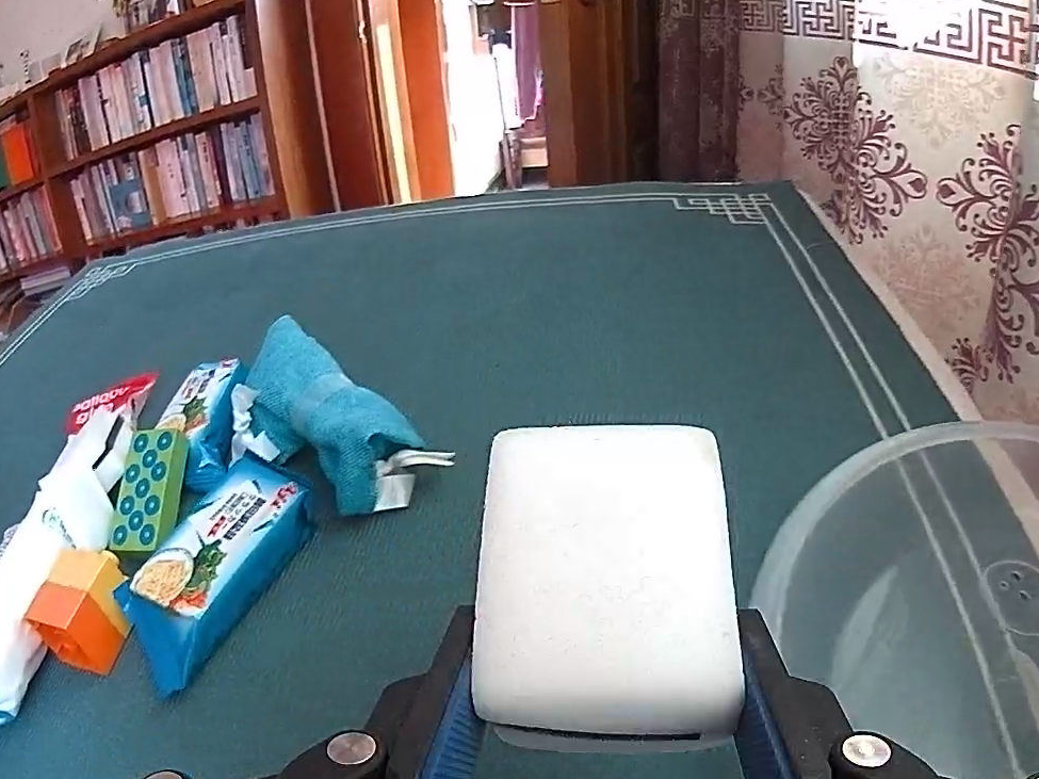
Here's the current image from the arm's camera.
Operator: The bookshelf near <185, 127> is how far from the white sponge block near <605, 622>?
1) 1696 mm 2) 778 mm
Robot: 1
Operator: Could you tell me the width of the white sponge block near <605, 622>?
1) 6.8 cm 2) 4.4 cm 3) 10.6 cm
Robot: 2
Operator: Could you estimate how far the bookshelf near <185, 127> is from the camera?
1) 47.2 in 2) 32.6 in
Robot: 1
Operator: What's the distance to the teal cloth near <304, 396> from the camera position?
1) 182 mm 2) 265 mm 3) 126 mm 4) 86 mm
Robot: 2
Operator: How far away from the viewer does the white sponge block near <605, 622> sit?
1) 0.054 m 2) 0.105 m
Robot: 2
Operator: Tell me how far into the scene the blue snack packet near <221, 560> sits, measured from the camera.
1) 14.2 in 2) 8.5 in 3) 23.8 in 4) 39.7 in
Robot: 2
